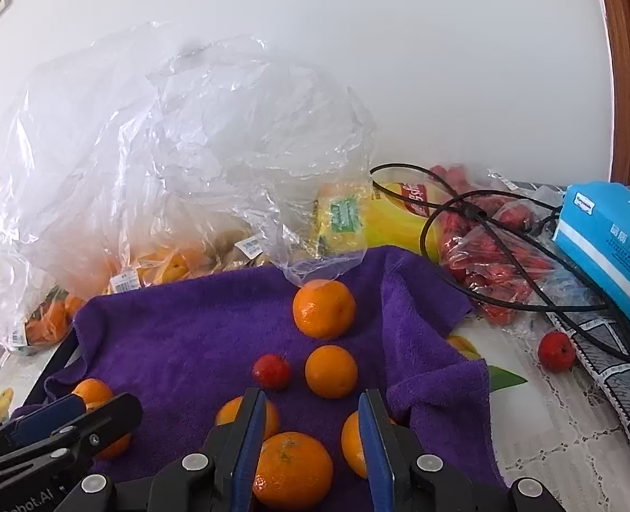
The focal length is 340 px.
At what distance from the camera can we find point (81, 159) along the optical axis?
8.90 inches

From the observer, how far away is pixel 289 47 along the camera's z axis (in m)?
0.312

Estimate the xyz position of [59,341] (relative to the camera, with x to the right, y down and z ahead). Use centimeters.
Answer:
(-32.8, 9.4, 33.6)

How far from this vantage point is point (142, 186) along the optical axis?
0.835 feet

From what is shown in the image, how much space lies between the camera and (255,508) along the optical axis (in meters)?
0.130

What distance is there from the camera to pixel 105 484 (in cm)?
5.2

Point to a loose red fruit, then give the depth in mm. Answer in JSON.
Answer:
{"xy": [556, 351], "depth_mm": 168}

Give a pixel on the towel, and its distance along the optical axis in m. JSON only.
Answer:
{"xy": [195, 334], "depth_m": 0.281}

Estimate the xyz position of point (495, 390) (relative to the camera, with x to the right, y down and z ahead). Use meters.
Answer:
(0.109, 0.076, 0.172)

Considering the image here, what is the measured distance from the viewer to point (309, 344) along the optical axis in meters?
0.241

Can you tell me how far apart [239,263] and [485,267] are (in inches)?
8.19

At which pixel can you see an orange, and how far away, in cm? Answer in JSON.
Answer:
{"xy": [292, 469], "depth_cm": 12.9}

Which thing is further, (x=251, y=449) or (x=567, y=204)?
(x=567, y=204)

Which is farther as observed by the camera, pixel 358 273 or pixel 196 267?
pixel 196 267

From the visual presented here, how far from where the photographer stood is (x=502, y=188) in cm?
29.9

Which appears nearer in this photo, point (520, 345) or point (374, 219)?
point (520, 345)

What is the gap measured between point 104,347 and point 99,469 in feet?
0.488

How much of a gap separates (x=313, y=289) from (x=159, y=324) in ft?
0.573

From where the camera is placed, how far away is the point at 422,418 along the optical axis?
5.49 inches

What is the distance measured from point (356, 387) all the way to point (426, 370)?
2.12 inches

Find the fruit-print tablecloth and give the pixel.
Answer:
(554,489)
